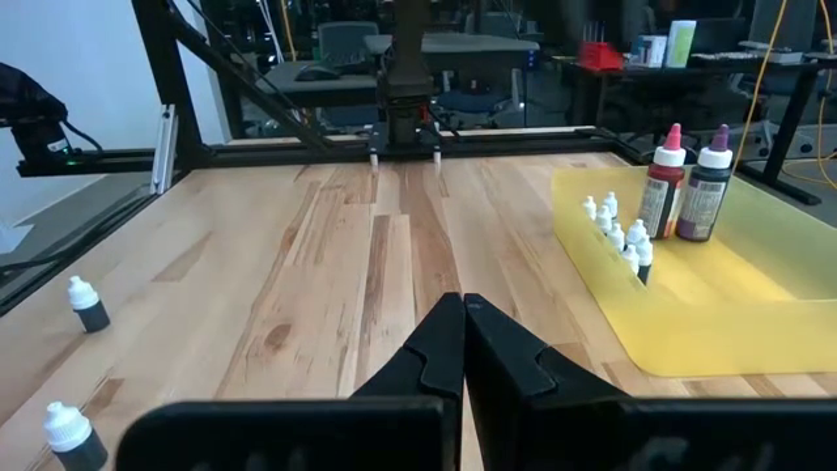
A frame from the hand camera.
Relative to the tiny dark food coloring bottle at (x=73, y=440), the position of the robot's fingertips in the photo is higher.
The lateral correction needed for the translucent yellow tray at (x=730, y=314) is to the right.
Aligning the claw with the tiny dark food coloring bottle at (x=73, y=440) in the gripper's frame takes 20.0 cm left and 12.7 cm down.
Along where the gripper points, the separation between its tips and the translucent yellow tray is 13.4 cm.
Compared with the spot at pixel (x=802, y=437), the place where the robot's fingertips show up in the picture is higher.
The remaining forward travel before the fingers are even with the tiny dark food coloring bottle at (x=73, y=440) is 7.9 cm.
